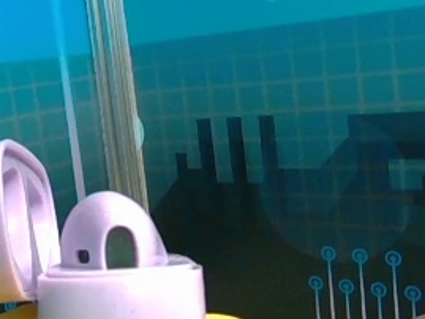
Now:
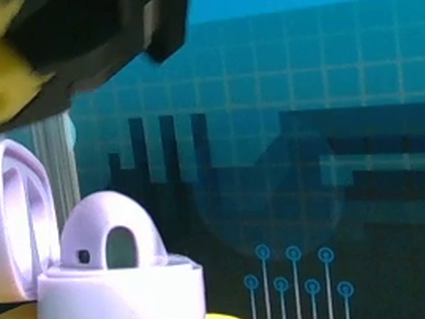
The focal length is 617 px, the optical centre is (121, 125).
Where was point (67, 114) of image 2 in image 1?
[136, 114]
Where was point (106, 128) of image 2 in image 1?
[174, 129]
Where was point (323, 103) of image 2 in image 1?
[393, 107]
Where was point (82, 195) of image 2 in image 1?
[149, 192]
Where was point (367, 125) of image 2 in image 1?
out of view
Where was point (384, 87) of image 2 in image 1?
out of view
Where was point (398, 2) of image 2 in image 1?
out of view
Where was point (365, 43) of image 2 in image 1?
out of view
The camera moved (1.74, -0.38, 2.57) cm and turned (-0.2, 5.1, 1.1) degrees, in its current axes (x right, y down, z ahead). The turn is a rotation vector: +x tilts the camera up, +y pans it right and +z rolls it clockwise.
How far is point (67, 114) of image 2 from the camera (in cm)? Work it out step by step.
Match in image 1: (136, 114)
Lens distortion: small
Corrected for the turn = (136, 114) rotated by (0.2, -5.1, -1.1) degrees = (81, 112)
Parallax in x = 81 - 67 = 14 px
Pixels from centre = 81 - 121 = -40 px
Depth = (focal length * move right - pixels from centre * move ahead) / parallax = (617 * 1.74 - (-40) * 2.57) / 14 = (1073.58 - (-102.8)) / 14 = 1176.38 / 14 = 84.0 cm
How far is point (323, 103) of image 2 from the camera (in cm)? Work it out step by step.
Match in image 1: (393, 107)
Lens distortion: small
Corrected for the turn = (393, 107) rotated by (0.2, -5.1, -1.1) degrees = (329, 101)
Parallax in x = 329 - 323 = 6 px, too small to triangulate
Estimated depth: about 66.2 cm
